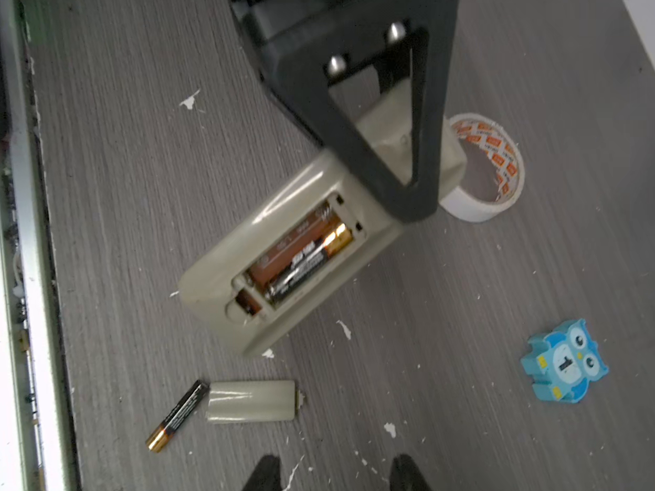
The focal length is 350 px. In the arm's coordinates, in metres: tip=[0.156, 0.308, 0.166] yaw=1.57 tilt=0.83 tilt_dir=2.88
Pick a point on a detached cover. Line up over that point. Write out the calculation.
Detached cover: at (251, 402)
Going straight down, the gripper lands at: (271, 427)
Gap right in the picture ≈ -0.015 m
Gap up in the picture ≈ 0.015 m
Picture right, in the arm's axes = (cos(yaw), sin(yaw)) = (cos(1.57), sin(1.57)) = (0.001, 1.000)
Picture up, in the arm's axes = (-sin(yaw), cos(yaw)) = (-1.000, 0.001)
Move = gap right × picture right + gap up × picture up = -0.015 × (0.001, 1.000) + 0.015 × (-1.000, 0.001) = (-0.015, -0.015) m
Target = tip + move = (0.156, 0.308) + (-0.015, -0.015) = (0.141, 0.293) m
Length of the move = √((-0.015)² + (-0.015)²) = 0.021 m
Lined up to begin with (within 0.02 m)? 0.021 ≥ 0.02, so no
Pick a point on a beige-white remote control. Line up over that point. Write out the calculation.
Beige-white remote control: at (320, 279)
Going straight down, the gripper lands at: (271, 427)
Gap right in the picture ≈ 0.005 m
Gap up in the picture ≈ 0.063 m
Picture right, in the arm's axes = (cos(yaw), sin(yaw)) = (cos(1.57), sin(1.57)) = (0.001, 1.000)
Picture up, in the arm's axes = (-sin(yaw), cos(yaw)) = (-1.000, 0.001)
Move = gap right × picture right + gap up × picture up = 0.005 × (0.001, 1.000) + 0.063 × (-1.000, 0.001) = (-0.063, 0.005) m
Target = tip + move = (0.156, 0.308) + (-0.063, 0.005) = (0.093, 0.313) m
Length of the move = √((-0.063)² + 0.005²) = 0.063 m
Lined up to begin with (within 0.02 m)? 0.063 ≥ 0.02, so no
